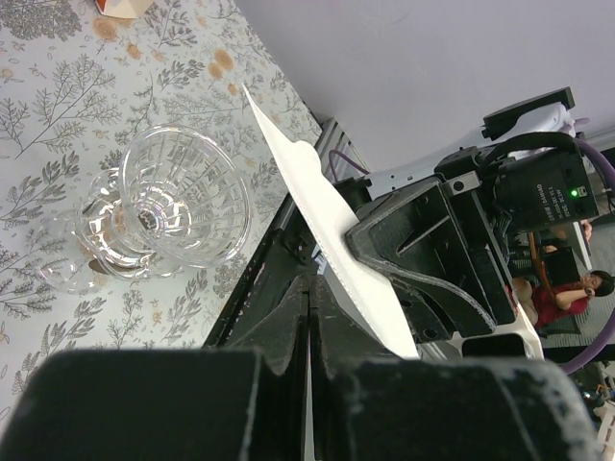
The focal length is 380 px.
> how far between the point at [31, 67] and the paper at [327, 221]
distance from the point at [31, 67] to the paper at [327, 221] is roughly 418 millimeters
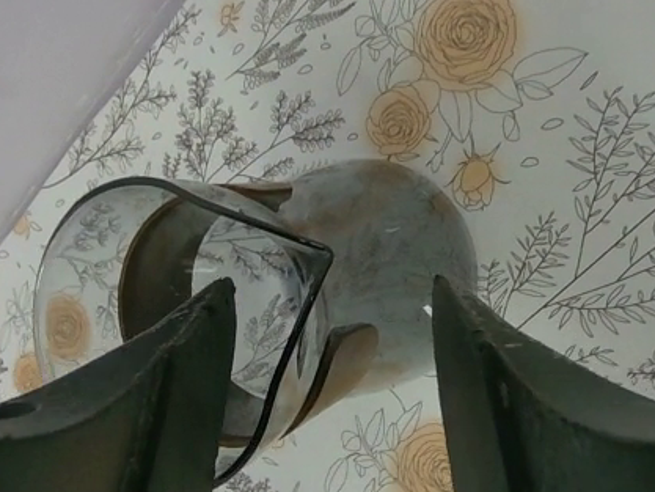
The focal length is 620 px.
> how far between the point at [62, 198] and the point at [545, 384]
distance from the point at [62, 198] to the point at [545, 384] is roughly 306 millimeters
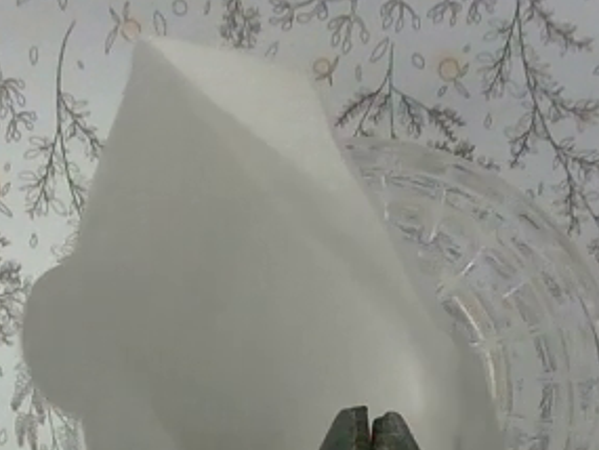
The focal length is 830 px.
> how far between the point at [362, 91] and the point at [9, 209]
distance from the point at [362, 91] to the point at [9, 209] is roughly 158 millimeters
